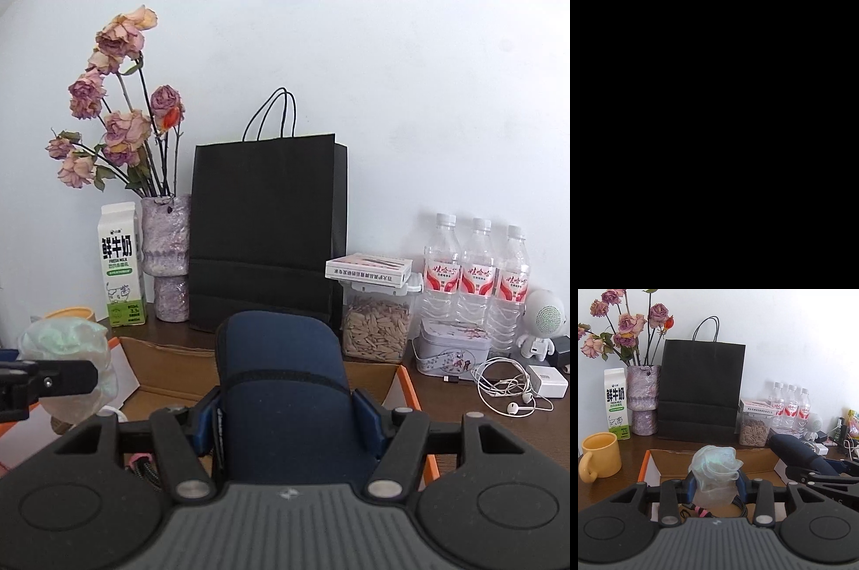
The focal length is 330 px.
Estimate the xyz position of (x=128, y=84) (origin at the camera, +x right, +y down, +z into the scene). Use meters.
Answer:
(-0.384, -0.506, 0.630)

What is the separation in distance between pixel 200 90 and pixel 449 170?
0.512 metres

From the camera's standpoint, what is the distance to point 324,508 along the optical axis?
0.047 meters

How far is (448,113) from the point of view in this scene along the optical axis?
0.446 metres

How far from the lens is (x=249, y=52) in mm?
534

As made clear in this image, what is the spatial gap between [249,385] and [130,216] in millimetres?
537

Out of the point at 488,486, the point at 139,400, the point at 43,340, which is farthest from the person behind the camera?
the point at 139,400

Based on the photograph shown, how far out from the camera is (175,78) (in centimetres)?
59.9

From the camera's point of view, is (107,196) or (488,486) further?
(107,196)

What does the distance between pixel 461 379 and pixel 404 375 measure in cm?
19.0

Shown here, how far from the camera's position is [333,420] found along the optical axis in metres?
0.105

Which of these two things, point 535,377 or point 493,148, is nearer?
point 535,377

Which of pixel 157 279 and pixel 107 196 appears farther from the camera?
pixel 107 196

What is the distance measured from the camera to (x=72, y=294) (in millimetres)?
889

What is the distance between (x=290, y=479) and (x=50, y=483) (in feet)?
0.225

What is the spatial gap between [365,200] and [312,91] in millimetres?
228

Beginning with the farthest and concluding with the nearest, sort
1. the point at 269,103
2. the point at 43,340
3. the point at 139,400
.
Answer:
the point at 269,103 → the point at 139,400 → the point at 43,340

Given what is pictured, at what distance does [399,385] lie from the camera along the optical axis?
0.284m

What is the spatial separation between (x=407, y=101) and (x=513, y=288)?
35.5cm

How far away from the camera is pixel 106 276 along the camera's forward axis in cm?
54.4

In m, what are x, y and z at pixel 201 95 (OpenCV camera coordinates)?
(-0.174, -0.403, 0.588)

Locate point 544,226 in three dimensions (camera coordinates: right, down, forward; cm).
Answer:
(44.3, -11.4, 42.3)

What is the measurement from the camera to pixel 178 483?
0.054m
